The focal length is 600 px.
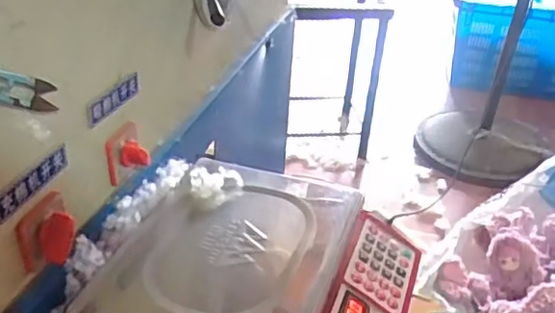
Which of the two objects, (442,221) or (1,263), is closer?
(1,263)

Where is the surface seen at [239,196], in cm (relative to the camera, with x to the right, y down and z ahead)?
(-4.5, 4.9, 74.3)

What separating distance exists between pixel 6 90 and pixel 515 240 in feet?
3.564

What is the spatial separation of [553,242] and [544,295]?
0.250 meters

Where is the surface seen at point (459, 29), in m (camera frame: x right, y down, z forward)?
(0.642, -0.448, 2.079)

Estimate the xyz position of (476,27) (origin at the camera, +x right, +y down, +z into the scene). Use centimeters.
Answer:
(70.8, -45.9, 209.1)

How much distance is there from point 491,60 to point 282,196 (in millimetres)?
1660

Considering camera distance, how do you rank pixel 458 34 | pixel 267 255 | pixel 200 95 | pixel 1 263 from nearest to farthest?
pixel 1 263 → pixel 267 255 → pixel 200 95 → pixel 458 34

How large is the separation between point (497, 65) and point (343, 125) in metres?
0.668

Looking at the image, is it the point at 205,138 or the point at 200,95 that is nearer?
the point at 200,95

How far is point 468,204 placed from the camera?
1.620 meters

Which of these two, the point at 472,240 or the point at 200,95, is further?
the point at 472,240

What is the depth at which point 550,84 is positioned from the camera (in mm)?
2225

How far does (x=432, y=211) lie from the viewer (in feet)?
5.200

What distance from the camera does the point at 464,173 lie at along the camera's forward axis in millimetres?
1733

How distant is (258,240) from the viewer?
2.202ft

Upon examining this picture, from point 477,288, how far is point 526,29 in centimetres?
117.5

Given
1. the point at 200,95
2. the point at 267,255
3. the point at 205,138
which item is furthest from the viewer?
the point at 205,138

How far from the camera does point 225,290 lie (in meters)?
0.617

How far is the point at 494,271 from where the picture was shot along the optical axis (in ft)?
4.141

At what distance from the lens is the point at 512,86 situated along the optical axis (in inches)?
87.40

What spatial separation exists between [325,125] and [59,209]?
138.4 centimetres

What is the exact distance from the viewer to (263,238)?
2.210 feet
